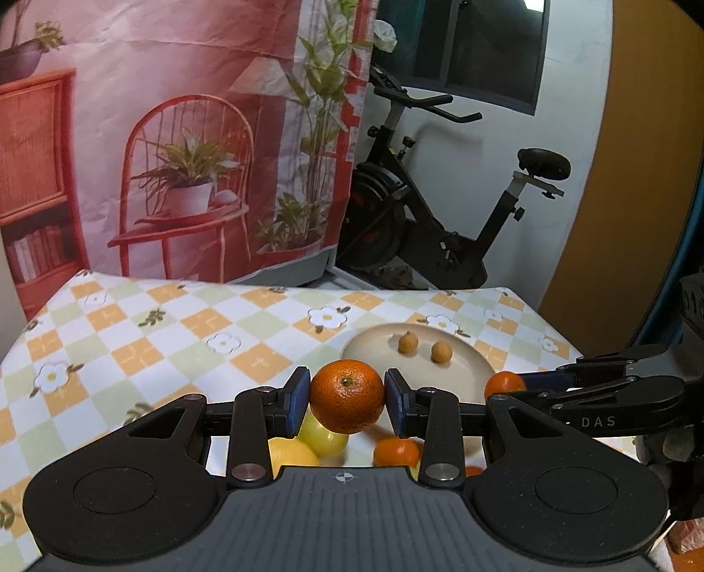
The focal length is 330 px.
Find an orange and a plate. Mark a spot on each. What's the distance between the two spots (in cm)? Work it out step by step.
Orange: pixel (346, 398), depth ≈ 13.6 cm
Plate: pixel (375, 346), depth ≈ 41.5 cm
Offset across the image ≈ 4.2 cm
Depth offset = 41.5 - 13.6 = 27.9 cm
Distance = sqrt(offset across the image^2 + depth offset^2) = sqrt(4.2^2 + 27.9^2) = 28.2 cm
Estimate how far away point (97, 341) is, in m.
0.34
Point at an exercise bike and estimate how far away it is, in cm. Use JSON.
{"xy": [377, 233], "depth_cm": 141.9}
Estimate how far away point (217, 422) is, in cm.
9.2
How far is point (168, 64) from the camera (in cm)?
54.6
